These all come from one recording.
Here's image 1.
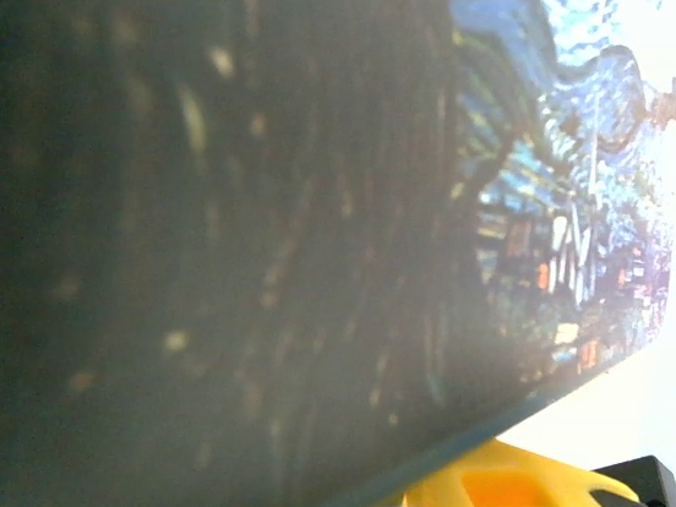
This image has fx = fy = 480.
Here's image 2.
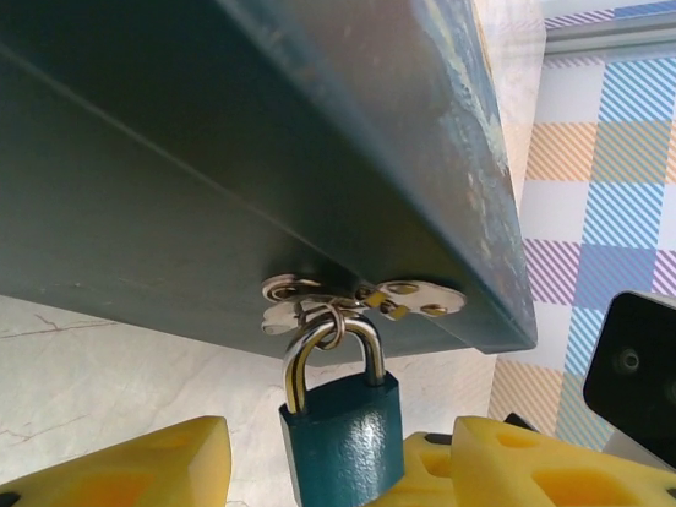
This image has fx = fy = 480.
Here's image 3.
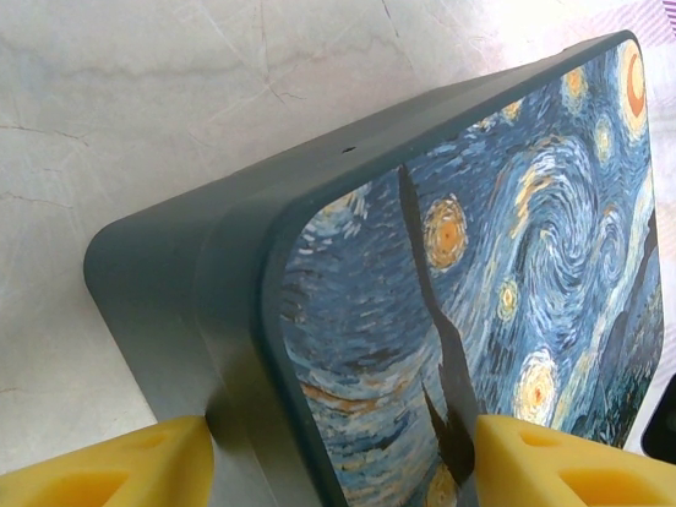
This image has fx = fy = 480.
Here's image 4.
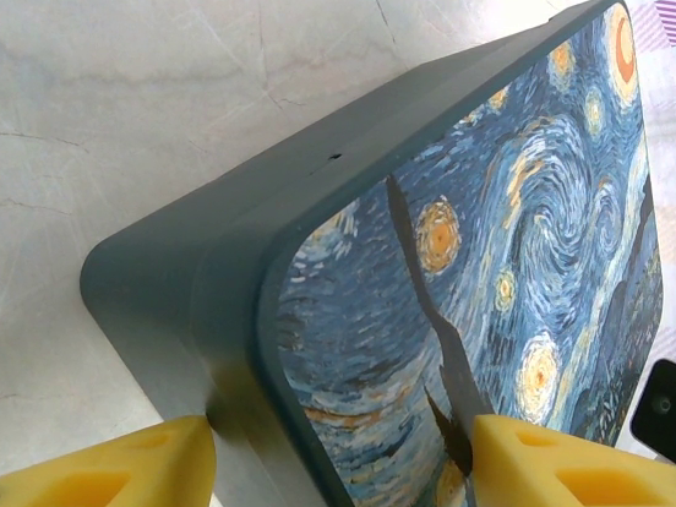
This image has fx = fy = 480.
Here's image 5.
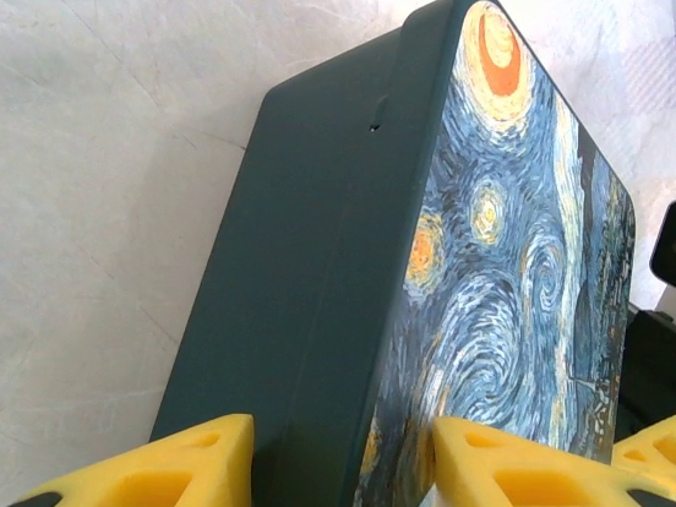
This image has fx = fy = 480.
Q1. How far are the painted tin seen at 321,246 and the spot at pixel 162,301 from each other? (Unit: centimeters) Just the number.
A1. 5.6

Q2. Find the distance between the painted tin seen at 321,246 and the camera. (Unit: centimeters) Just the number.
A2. 10.3

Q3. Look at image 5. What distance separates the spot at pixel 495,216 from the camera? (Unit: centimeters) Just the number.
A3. 10.8

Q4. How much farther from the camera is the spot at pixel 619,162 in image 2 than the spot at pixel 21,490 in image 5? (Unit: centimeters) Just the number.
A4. 55.1

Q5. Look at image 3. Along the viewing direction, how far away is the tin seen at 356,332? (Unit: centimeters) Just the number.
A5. 6.9

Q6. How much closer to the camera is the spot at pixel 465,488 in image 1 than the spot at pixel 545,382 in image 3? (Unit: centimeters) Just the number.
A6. 4.9

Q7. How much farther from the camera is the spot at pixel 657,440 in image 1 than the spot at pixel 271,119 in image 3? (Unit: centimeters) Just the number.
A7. 39.4

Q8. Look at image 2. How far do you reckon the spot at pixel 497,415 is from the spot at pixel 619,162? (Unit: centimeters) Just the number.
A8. 38.9

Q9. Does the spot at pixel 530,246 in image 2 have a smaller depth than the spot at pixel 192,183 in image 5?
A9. no

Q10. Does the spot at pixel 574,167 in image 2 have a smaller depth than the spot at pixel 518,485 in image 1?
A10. no

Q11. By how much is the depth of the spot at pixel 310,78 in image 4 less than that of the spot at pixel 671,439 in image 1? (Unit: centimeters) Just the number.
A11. 37.4

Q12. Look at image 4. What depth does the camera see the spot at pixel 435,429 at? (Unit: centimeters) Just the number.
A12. 8.4

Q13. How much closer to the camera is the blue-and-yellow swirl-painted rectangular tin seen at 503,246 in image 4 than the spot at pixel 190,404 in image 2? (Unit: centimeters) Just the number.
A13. 7.4

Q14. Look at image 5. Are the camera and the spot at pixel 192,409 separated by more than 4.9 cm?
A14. yes

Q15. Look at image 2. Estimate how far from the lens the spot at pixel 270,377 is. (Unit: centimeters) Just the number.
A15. 21.3

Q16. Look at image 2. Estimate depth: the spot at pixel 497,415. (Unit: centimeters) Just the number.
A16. 66.7

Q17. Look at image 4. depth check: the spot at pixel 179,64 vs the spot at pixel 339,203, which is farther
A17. spot at pixel 179,64

